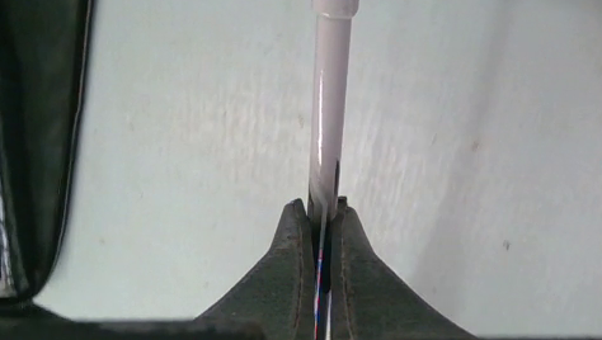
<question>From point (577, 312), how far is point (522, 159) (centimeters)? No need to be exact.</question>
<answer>7 centimeters</answer>
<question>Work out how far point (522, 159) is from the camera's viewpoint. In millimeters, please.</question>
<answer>208 millimeters</answer>
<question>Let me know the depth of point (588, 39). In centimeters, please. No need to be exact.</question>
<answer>18 centimeters</answer>
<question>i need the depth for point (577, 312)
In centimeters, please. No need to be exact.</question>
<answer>23 centimeters</answer>
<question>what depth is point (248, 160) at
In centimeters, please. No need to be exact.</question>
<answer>27 centimeters</answer>
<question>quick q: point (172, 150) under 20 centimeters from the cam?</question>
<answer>no</answer>
